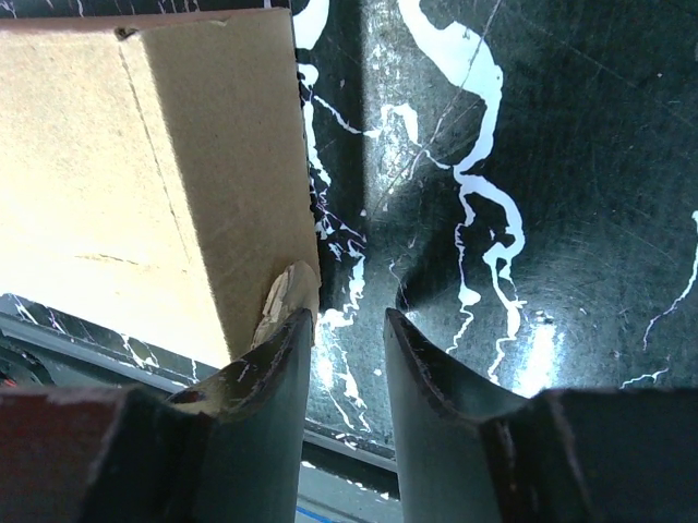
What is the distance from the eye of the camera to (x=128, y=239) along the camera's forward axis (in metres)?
0.115

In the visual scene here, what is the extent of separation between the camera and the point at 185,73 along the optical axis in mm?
84

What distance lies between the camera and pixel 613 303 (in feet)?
0.387

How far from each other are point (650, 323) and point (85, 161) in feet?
0.500

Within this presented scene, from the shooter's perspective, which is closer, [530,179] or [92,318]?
[530,179]

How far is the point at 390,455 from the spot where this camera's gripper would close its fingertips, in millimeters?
122

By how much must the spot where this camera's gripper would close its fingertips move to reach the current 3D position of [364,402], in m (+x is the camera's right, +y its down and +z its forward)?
(0.007, 0.043, 0.046)

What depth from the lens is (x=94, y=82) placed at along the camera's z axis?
0.275ft

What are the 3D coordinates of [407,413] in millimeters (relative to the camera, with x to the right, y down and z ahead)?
(12, 33, 96)

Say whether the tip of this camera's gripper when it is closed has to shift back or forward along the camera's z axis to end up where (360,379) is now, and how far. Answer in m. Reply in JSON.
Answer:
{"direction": "forward", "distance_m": 0.038}

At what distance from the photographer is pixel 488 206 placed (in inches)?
4.66

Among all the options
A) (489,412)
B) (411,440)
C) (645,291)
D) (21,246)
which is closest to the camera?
(489,412)

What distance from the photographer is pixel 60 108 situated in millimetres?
93

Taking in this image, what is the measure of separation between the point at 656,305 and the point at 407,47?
0.308 ft

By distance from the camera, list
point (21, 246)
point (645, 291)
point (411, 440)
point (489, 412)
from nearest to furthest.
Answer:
point (489, 412), point (411, 440), point (645, 291), point (21, 246)

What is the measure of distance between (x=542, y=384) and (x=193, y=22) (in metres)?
0.144

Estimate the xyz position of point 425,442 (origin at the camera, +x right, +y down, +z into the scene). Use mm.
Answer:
(13, 31, 73)

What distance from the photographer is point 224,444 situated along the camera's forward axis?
51mm

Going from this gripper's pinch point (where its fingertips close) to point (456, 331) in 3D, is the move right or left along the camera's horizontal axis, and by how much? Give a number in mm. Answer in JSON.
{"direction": "right", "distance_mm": 38}

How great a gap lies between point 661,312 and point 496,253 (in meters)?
0.045

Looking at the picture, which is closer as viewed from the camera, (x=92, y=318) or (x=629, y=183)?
(x=629, y=183)

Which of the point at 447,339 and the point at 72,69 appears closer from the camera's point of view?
the point at 72,69

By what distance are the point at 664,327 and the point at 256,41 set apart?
13.0 centimetres

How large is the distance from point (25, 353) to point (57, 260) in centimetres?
30.2

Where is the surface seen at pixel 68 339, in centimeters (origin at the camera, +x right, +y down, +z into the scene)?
(-22.5, 5.8, 33.4)

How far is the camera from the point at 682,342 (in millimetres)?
116

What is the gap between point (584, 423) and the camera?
1.29 inches
